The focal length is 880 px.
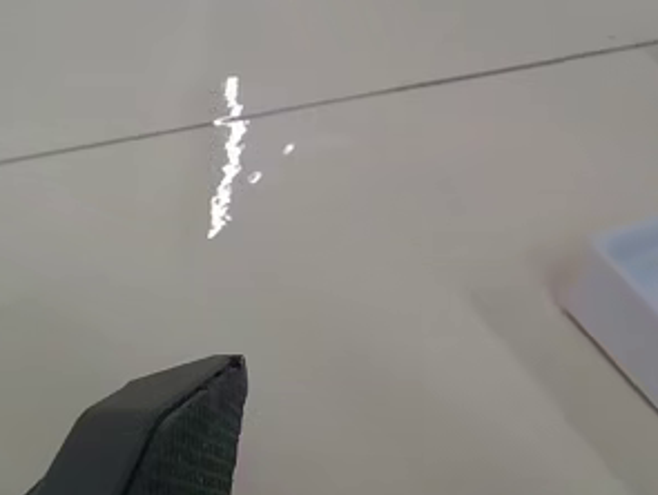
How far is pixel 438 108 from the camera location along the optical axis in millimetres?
282

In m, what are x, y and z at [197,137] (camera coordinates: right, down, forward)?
(-0.035, -0.030, 0.247)

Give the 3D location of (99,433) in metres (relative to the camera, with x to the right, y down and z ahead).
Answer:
(-0.020, 0.016, 0.077)

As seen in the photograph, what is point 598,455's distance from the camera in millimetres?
185

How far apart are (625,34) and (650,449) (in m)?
0.22

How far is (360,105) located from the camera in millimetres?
274

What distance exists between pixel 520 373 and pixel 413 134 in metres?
0.09

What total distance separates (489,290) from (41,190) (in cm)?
11.2

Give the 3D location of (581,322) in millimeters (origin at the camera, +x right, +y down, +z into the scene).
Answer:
(63, 19, 215)

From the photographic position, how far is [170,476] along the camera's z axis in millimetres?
78

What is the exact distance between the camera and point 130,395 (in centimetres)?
8.7

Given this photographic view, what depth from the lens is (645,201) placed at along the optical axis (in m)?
0.26

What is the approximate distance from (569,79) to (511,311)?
13.6cm

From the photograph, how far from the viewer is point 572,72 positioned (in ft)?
1.05

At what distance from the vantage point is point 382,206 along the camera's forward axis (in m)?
0.24

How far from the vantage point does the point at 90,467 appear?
0.07 metres
